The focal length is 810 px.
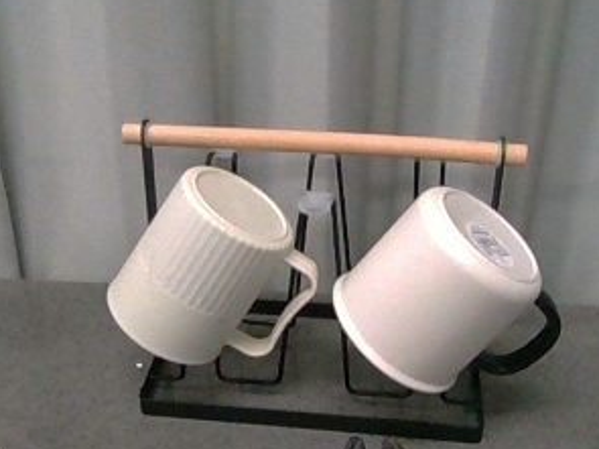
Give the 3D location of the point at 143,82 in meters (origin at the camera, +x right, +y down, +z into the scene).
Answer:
(-0.116, -0.105, 0.607)

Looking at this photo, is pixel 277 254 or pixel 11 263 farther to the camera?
pixel 11 263

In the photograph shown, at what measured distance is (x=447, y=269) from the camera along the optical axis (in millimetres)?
431

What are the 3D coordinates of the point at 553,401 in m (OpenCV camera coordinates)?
(0.176, 0.123, 0.556)

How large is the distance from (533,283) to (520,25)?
23.2 cm

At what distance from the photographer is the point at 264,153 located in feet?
1.763

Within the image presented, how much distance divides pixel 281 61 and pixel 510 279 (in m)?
0.262

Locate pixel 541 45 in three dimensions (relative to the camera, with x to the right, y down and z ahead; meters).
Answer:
(0.181, -0.133, 0.617)

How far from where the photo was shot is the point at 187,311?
0.469 meters

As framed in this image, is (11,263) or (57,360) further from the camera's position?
(11,263)

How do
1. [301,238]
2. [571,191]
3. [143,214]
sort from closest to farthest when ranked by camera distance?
[301,238] → [143,214] → [571,191]

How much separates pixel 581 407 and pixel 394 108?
268 millimetres

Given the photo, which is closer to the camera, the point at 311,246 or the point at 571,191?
the point at 311,246

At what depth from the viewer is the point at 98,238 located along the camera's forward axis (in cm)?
67.9

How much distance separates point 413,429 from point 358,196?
0.604 ft

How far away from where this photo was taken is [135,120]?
2.028 feet

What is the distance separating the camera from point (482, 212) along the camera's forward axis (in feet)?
1.572

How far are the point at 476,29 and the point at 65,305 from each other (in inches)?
15.09

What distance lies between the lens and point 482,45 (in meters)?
0.586

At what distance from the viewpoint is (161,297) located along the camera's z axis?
46.8 cm

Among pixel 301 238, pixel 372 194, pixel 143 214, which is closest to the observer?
pixel 301 238

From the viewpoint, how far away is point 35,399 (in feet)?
1.801

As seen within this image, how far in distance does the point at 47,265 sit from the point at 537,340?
0.424 m
